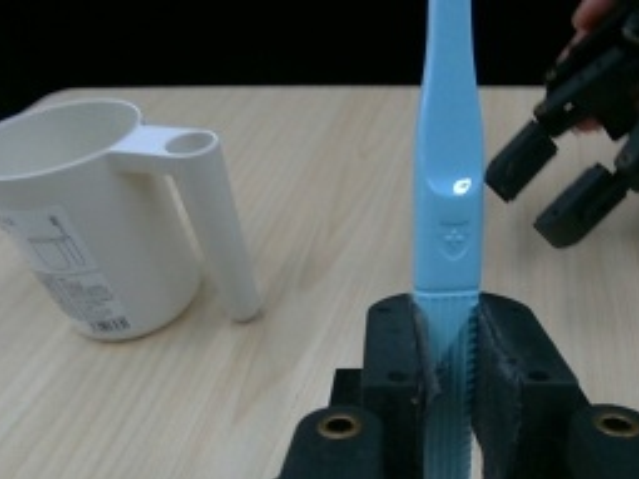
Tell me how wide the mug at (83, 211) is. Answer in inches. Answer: 3.6 inches
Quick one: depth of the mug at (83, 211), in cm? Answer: 21.9 centimeters
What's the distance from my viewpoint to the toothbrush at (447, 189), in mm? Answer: 79 millimeters
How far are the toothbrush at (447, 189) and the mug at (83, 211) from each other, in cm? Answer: 19.6 centimeters
